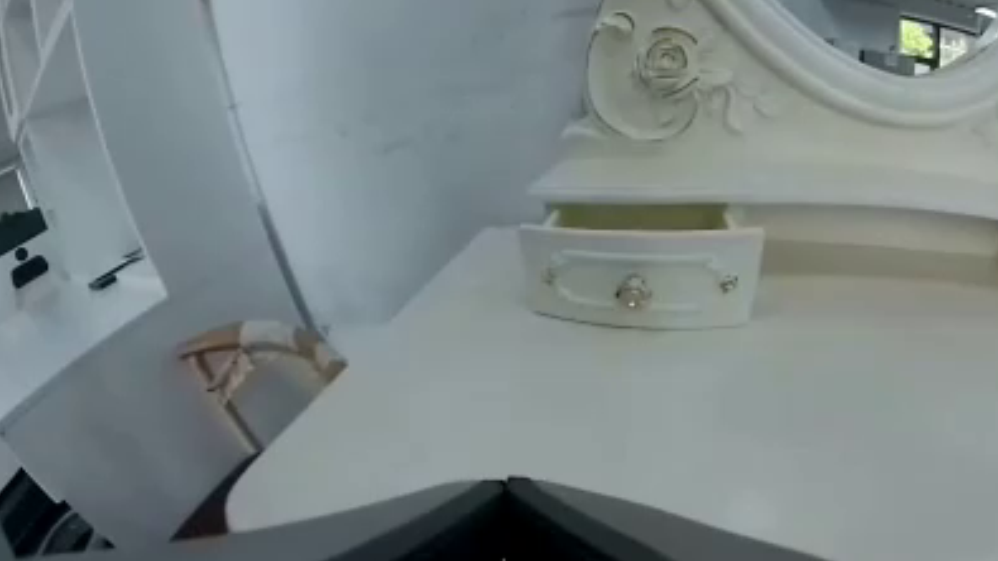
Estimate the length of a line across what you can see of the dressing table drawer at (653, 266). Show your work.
Real size ≈ 17.9 cm
Endpoints: (524, 266), (759, 266)
Size in the image = 759 - 524 = 235 px
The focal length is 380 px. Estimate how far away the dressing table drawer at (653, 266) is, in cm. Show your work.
Depth = focal length * real size / size in the image = 380 * 17.9 / 235 = 28.9 cm
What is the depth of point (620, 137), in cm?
39.3
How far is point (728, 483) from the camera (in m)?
0.170
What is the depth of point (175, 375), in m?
0.548
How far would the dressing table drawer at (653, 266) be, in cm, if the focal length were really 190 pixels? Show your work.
Depth = focal length * real size / size in the image = 190 * 17.9 / 235 = 14.5 cm
